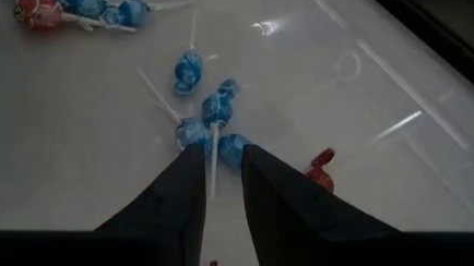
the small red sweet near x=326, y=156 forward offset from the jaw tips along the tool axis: 103 mm
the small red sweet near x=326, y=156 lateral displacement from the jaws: right 75 mm
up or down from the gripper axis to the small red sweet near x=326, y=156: down
